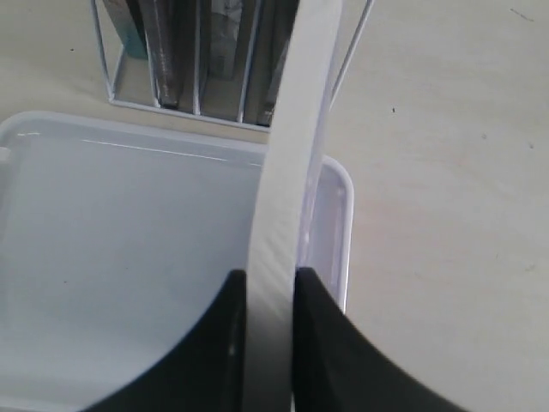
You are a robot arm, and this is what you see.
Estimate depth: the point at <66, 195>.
Approximately 0.302 m

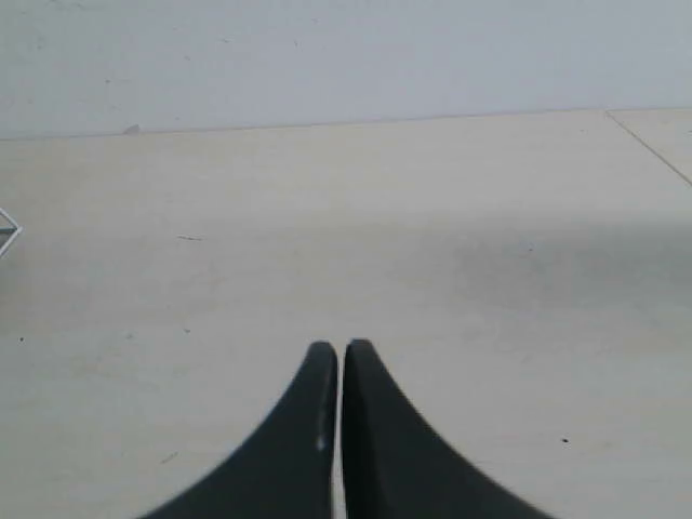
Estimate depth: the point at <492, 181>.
Approximately 0.531 m

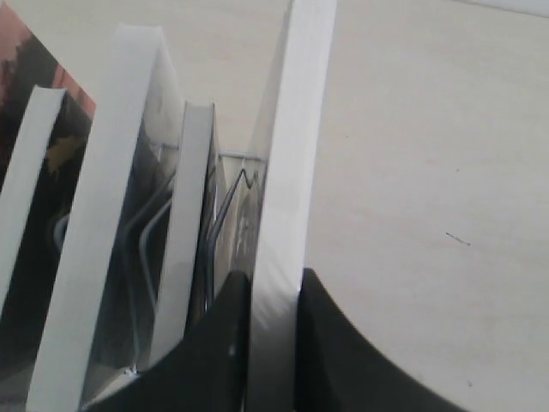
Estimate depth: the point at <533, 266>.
Approximately 0.364 m

